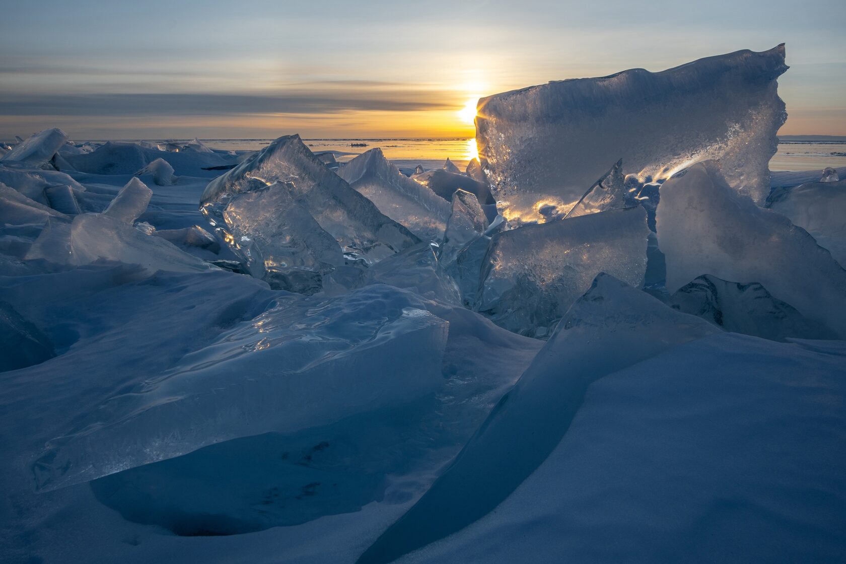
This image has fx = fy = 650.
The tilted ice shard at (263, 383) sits 1.37m from the camera.
